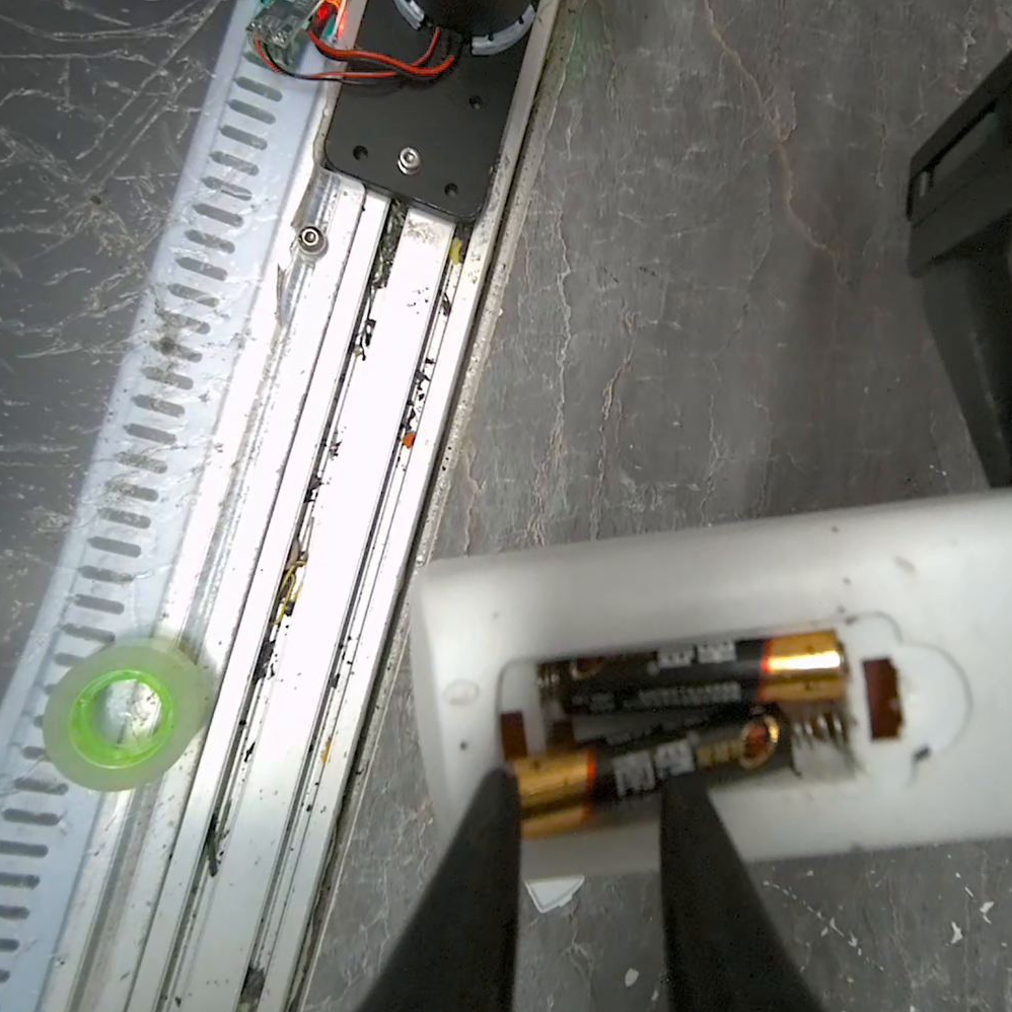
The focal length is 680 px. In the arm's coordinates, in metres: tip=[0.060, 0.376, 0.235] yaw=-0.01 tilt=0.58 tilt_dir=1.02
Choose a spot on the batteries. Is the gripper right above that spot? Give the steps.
Batteries: pixel (700, 667)
Spot straight below the gripper: (578, 794)
Offset right in the picture ≈ 0.019 m
Offset up in the picture ≈ 0.015 m
Picture right, in the arm's axes = (cos(yaw), sin(yaw)) = (cos(-0.01), sin(-0.01)) = (1.000, -0.010)
Picture up, in the arm's axes = (-sin(yaw), cos(yaw)) = (0.010, 1.000)
Move = offset right × picture right + offset up × picture up = 0.019 × (1.000, -0.010) + 0.015 × (0.010, 1.000) = (0.019, 0.015) m
New position = tip + move = (0.060, 0.376) + (0.019, 0.015) = (0.079, 0.391) m
Distance to move = √(0.019² + 0.015²) = 0.024 m
Lined up (within 0.02 m)? 0.024 ≥ 0.02, so no
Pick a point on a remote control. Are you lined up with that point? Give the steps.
Remote control: pixel (821, 573)
Spot straight below the gripper: (578, 794)
Offset right in the picture ≈ 0.036 m
Offset up in the picture ≈ 0.028 m
Picture right, in the arm's axes = (cos(yaw), sin(yaw)) = (cos(-0.01), sin(-0.01)) = (1.000, -0.010)
Picture up, in the arm's axes = (-sin(yaw), cos(yaw)) = (0.010, 1.000)
Move = offset right × picture right + offset up × picture up = 0.036 × (1.000, -0.010) + 0.028 × (0.010, 1.000) = (0.036, 0.028) m
New position = tip + move = (0.060, 0.376) + (0.036, 0.028) = (0.096, 0.404) m
Distance to move = √(0.036² + 0.028²) = 0.046 m
Lined up (within 0.02 m)? 0.046 ≥ 0.02, so no
